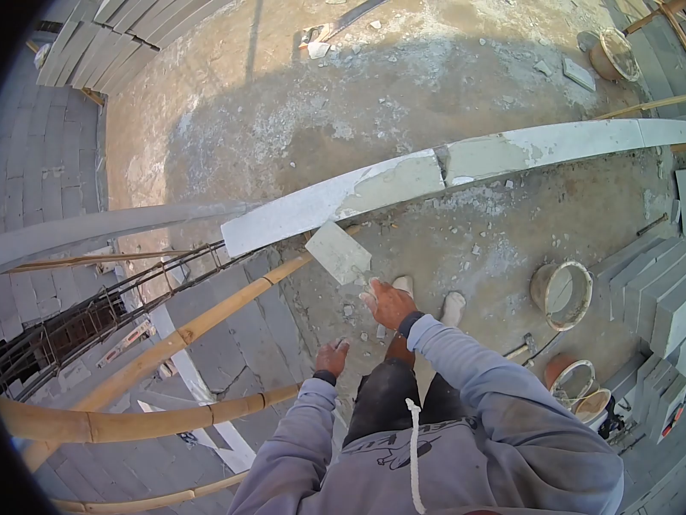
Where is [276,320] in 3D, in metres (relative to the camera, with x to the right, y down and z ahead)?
(-0.264, 0.245, 0.996)

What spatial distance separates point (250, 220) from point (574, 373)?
1.543 meters

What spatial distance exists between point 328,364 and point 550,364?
1.134m

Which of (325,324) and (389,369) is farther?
(325,324)

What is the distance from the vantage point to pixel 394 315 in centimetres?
48.6

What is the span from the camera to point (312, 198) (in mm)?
611

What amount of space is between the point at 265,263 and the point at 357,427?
2.337ft

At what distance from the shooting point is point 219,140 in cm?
100.5

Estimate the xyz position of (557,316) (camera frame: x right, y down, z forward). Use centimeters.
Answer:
(84.7, 24.1, 77.8)

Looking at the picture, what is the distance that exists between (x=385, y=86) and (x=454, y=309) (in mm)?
915

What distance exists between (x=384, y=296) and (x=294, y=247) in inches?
24.51

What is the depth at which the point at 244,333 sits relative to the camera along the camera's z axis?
79.5 cm

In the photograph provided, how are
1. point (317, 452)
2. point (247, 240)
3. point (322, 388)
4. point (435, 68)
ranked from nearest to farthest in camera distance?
point (317, 452)
point (322, 388)
point (247, 240)
point (435, 68)

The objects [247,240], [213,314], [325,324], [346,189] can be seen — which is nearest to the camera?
[213,314]

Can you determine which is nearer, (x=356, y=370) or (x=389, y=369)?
(x=389, y=369)

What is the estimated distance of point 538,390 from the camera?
0.741 feet

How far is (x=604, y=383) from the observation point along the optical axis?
77.9 cm

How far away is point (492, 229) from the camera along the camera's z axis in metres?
0.903

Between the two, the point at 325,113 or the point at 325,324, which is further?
the point at 325,324

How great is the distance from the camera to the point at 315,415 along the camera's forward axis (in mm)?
402

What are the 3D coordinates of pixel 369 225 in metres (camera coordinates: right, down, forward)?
(0.099, -0.119, 0.991)

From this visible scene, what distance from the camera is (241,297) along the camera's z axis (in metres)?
0.567

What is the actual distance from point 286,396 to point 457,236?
81.2cm
